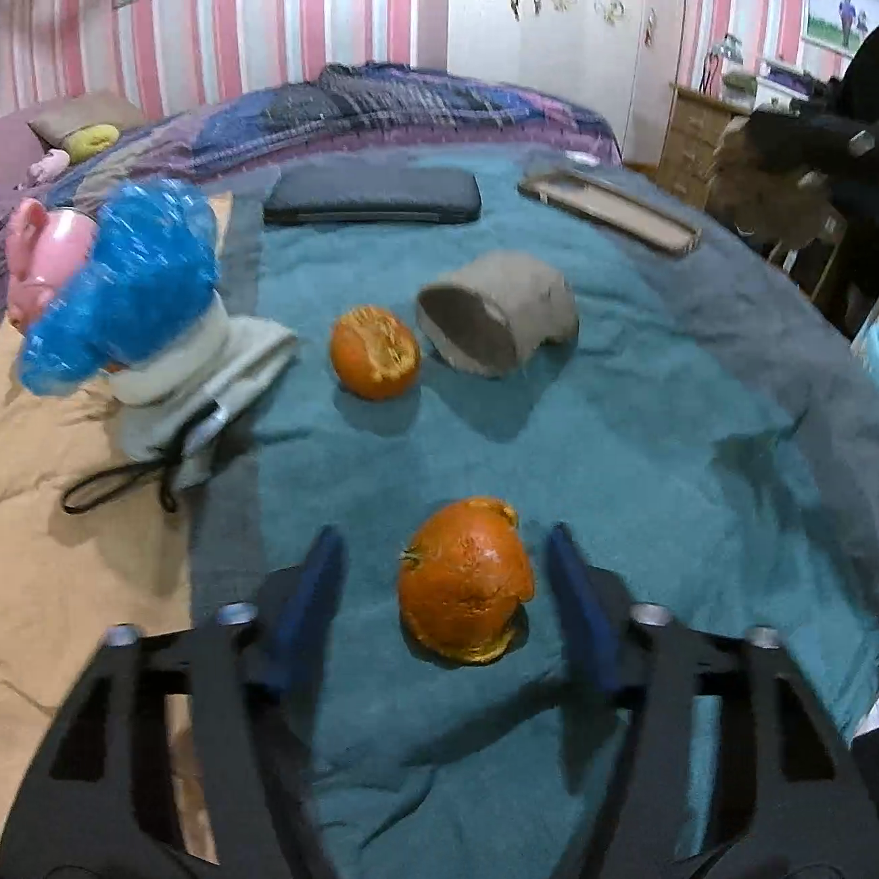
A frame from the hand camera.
Q1. Would the orange peel at 466,582 go between two walls 8.3 centimeters apart?
(A) Yes (B) No
A1. A

Q2. What's the range from the camera to the orange peel at 466,582?
(A) 6.1 centimeters (B) 9.0 centimeters
A2. B

